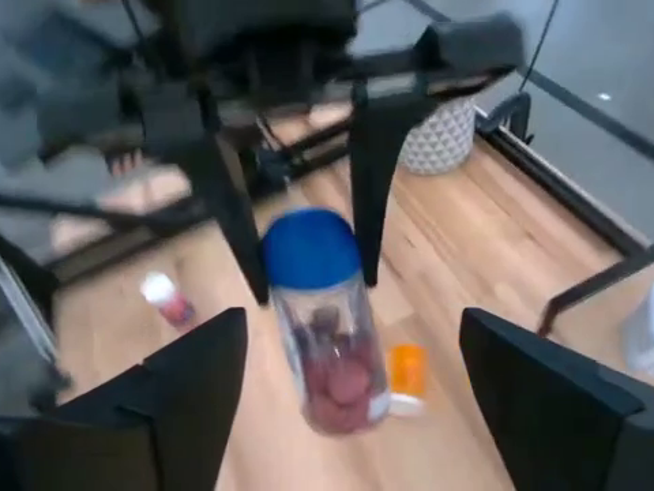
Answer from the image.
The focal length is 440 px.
### Between point (367, 382) and the blue-capped bottle seen at (318, 321), what's the distance? Measure in cm.
3.0 cm.

### is the blue-capped bottle seen at (318, 321) behind point (76, 242) depth-wise
No.

### how far away is point (549, 156) from the camera in this shot
Measure in cm.
181.3 cm.

### Is it point (425, 358) or point (354, 311) that's closer to the camera?
Point (354, 311).

### depth check: point (367, 382) vs point (636, 332), which is farther
Point (636, 332).

### Tell me the distance between the camera and point (319, 184). Measure in cm.
72.6 cm.

